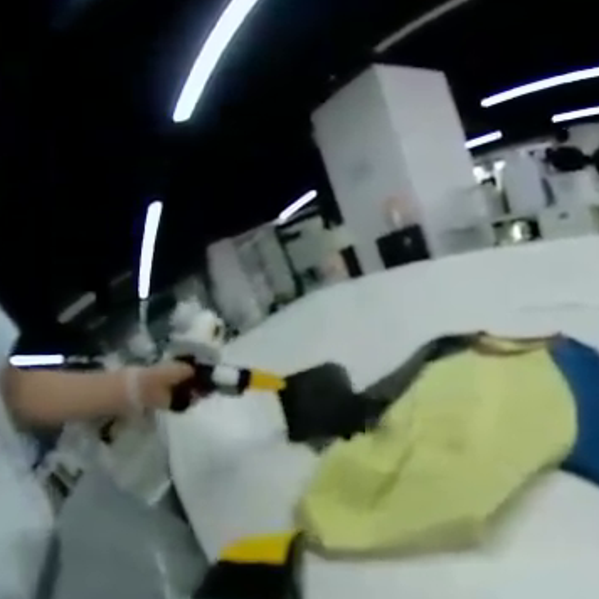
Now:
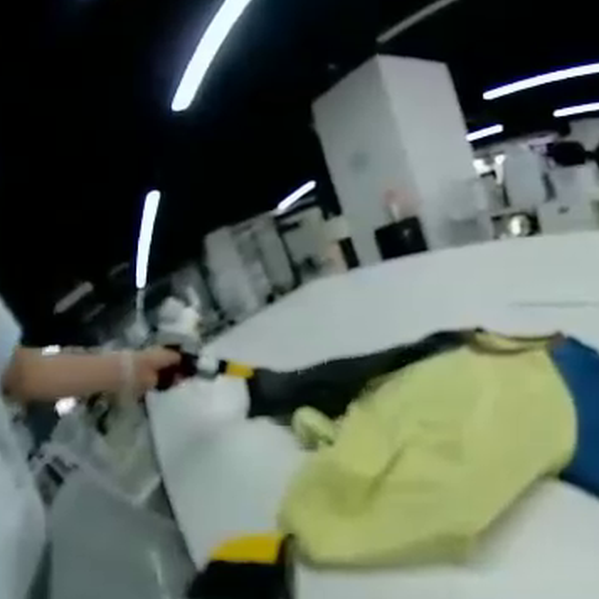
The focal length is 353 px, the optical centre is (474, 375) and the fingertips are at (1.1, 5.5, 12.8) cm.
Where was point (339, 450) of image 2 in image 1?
[351, 447]
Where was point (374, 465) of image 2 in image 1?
[385, 461]
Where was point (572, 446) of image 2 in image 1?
[574, 439]
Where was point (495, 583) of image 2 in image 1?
[502, 570]
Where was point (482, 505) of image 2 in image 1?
[488, 496]
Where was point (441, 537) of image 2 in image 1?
[449, 527]
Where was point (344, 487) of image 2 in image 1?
[356, 482]
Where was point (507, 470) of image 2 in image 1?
[512, 462]
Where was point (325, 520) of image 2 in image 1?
[337, 513]
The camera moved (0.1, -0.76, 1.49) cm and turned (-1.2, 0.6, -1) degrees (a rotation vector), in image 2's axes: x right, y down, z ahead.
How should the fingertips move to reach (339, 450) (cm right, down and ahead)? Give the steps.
Match in image 1: (351, 447)
Lens distortion: small
With the camera's turn undone = (351, 447) rotated by (1.2, -0.6, 1) degrees = (346, 437)
Disparity in y = 437 − 450 = -13 px
Pixels from centre = 437 − 375 = 62 px
Depth = (focal length × move down − pixels from centre × move ahead) / disparity = (353 × (-0.76) − 62 × 1.49) / (-13) = (-268.28 − 92.38) / (-13) = -360.66 / (-13) = 27.7 cm
Right of the camera ≈ -11.4 cm
Down from the camera ≈ 6.3 cm
From the fingertips = (right, down, depth) − fingertips = (-11.4, 6.3, 27.7) − (1.1, 5.5, 12.8) = (-12.5, 0.8, 14.9) cm
Is that point where the fingertips would close? no
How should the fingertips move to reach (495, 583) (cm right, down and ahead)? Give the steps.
Match in image 1: (502, 570)
Lens distortion: too large to triangulate
Depth ≈ 18.9 cm
Right of the camera ≈ 1.3 cm
Down from the camera ≈ 12.7 cm
From the fingertips = (right, down, depth) − fingertips = (1.3, 12.7, 18.9) − (1.1, 5.5, 12.8) = (0.2, 7.2, 6.1) cm
Is that point where the fingertips would close? no
